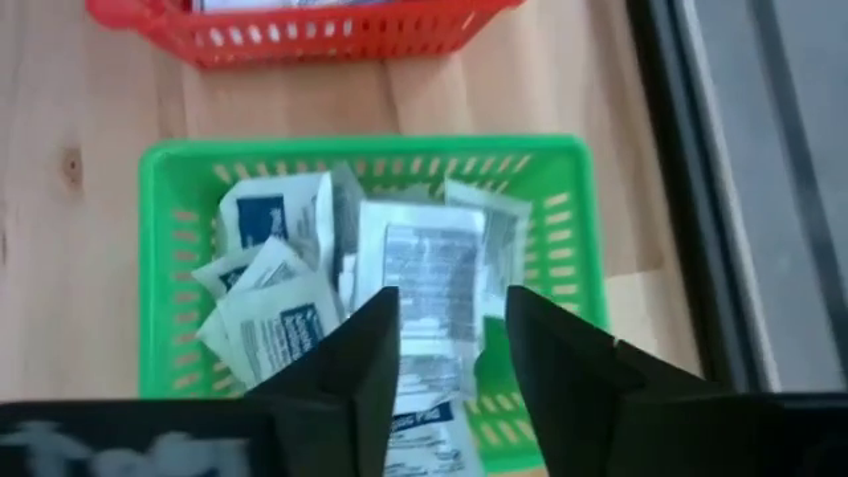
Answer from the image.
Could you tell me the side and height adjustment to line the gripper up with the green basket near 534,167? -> About 3.2 cm right and 2.4 cm up.
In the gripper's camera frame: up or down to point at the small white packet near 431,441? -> It has to go down to point at the small white packet near 431,441.
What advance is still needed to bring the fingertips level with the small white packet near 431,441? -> 0.6 cm from the fingertips.
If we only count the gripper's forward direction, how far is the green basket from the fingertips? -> Approx. 6.7 cm.
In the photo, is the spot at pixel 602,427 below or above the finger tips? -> In the photo, the spot at pixel 602,427 is below the finger tips.
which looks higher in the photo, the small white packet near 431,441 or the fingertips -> The fingertips are higher in the photo.
